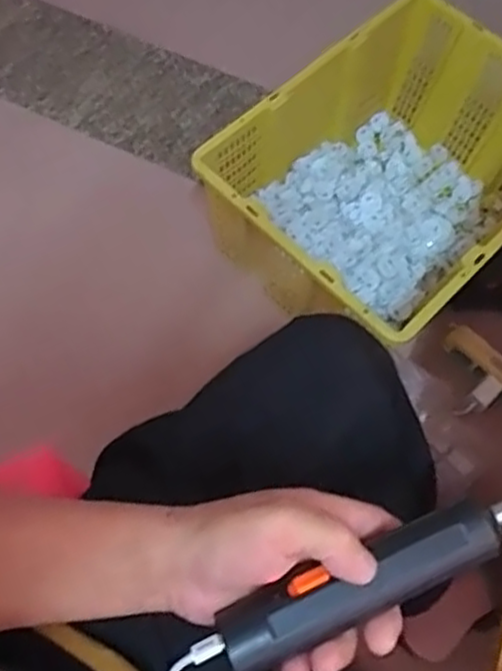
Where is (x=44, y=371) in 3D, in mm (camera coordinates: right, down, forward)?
(-347, 56, 1159)

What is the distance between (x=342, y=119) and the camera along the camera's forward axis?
43.72 inches

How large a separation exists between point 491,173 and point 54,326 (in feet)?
2.528

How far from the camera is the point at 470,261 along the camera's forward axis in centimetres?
81.7

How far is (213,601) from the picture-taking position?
388mm

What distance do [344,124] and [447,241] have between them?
262 millimetres

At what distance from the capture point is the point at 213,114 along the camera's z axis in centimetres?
117.8

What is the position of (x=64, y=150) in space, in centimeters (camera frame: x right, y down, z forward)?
(-32.0, -31.8, 114.1)

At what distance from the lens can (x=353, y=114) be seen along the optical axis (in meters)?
1.132

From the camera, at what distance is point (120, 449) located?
551 mm

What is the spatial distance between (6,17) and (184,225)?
57.4 centimetres

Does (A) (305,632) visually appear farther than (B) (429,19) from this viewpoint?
No

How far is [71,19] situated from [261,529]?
1190 millimetres

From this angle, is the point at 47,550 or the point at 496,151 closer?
the point at 47,550

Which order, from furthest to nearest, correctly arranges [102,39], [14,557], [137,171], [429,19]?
[102,39], [137,171], [429,19], [14,557]

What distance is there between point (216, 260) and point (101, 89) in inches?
16.19

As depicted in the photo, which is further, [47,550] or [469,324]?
[469,324]

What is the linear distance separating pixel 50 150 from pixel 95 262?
0.210 meters

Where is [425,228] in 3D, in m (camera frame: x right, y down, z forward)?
(0.263, -0.163, 1.034)

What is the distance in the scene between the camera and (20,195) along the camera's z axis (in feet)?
3.816

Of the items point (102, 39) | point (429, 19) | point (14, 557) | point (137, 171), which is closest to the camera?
point (14, 557)

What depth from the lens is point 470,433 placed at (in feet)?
3.112

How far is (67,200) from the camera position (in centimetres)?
114.8
